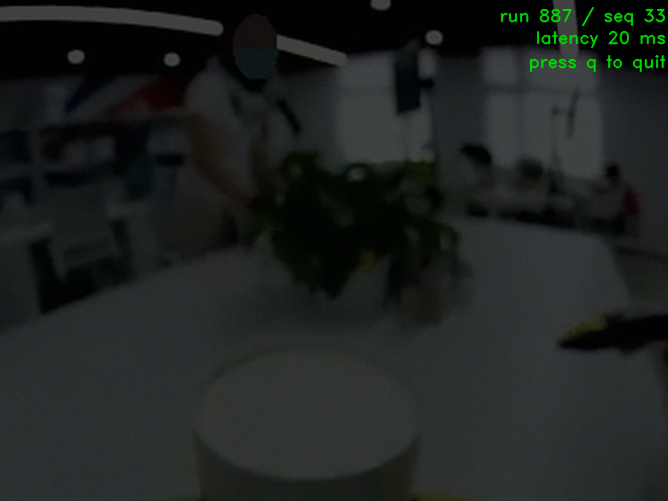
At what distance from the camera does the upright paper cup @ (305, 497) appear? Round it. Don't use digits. seven centimetres
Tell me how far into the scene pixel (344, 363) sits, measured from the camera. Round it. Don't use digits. ten centimetres
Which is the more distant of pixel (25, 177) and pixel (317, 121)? pixel (317, 121)
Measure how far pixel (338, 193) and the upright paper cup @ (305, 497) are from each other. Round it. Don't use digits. sixty-five centimetres
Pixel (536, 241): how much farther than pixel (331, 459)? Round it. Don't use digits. one hundred forty-three centimetres
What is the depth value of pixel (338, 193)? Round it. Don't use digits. seventy-one centimetres
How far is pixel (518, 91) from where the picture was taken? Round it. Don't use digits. four hundred seventy-six centimetres
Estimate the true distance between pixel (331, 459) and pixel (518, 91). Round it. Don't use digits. five hundred sixty-three centimetres
